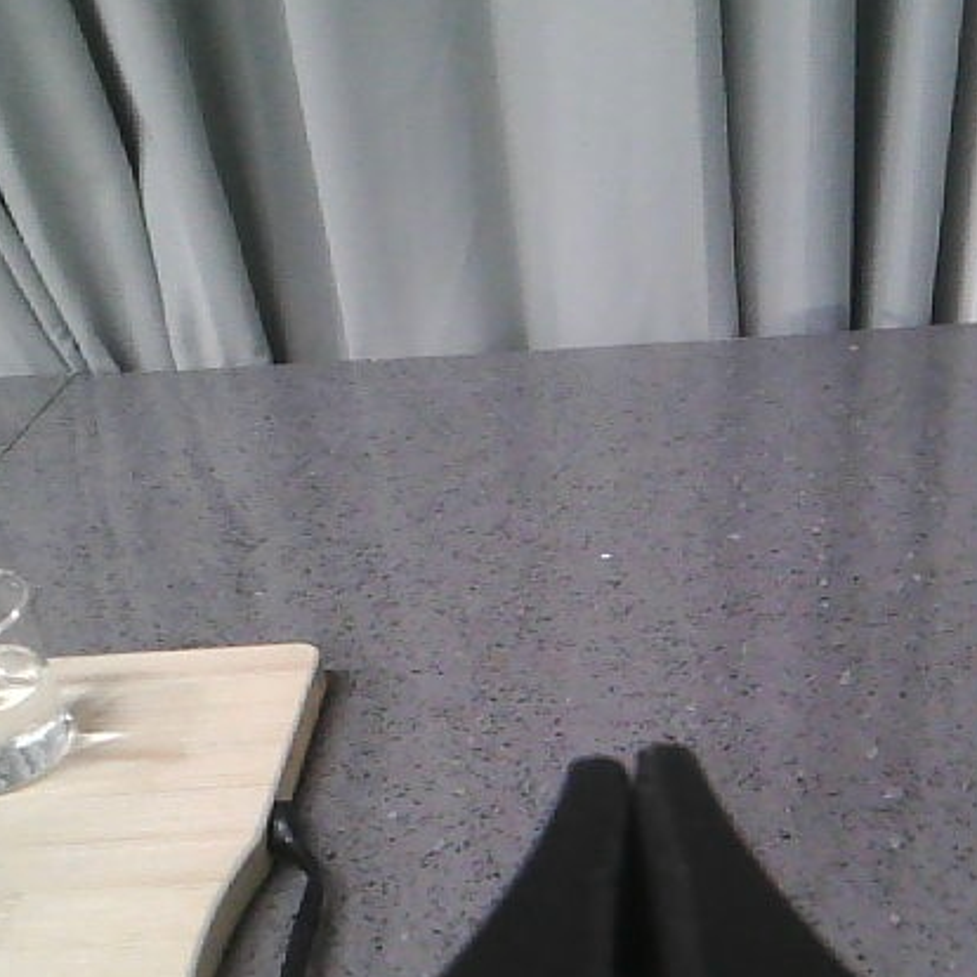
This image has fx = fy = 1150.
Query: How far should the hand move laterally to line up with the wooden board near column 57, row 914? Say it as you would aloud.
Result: left seventeen centimetres
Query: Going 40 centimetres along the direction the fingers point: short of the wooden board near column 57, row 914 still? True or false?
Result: false
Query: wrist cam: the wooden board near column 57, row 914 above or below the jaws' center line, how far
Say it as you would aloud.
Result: down sixteen centimetres
